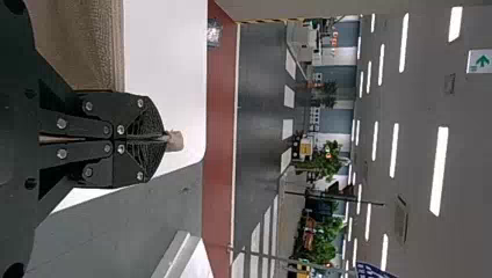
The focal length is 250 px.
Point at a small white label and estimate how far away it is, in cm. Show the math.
Location: (478, 66)
Edges: (479, 50), (479, 73)
Size in the image = 73 − 50 = 23 px
Real size ≈ 22.5 cm
Depth = focal length × real size / size in the image = 250 × 22.5 / 23 = 244.6 cm
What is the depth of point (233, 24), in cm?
309.2
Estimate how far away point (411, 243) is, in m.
4.437
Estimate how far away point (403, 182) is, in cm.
516.2
